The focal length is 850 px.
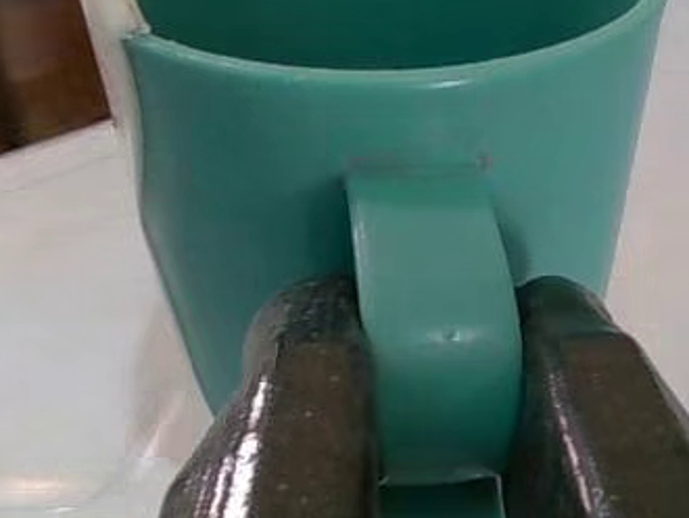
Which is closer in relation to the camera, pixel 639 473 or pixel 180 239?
pixel 639 473

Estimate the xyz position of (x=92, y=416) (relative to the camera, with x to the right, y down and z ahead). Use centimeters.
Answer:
(-5.6, 3.5, 19.0)

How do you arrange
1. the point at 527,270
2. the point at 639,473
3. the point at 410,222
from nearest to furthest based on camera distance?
1. the point at 639,473
2. the point at 410,222
3. the point at 527,270

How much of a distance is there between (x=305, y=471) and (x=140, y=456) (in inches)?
5.00

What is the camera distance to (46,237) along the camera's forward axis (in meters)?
0.25

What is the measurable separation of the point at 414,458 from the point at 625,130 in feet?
0.20

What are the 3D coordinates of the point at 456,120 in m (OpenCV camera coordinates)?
(0.012, -0.015, 0.091)

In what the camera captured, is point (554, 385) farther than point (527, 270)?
No

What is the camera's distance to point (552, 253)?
0.365 feet

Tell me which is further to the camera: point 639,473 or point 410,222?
point 410,222

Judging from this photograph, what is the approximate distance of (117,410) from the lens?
19.2 centimetres

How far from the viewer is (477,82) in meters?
0.09

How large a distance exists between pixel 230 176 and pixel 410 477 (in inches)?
1.63

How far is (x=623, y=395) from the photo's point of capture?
67 mm

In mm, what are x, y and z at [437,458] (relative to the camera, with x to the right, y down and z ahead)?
(9, 19, 79)

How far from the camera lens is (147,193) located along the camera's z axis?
0.387 feet

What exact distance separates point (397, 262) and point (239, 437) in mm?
26

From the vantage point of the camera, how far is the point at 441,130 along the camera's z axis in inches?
3.58

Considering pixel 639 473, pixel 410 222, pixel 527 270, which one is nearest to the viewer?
pixel 639 473

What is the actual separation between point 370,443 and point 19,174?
0.25 meters

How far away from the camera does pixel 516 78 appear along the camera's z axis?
9.1 cm

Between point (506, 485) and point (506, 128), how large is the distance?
0.04 meters

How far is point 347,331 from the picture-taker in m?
0.08
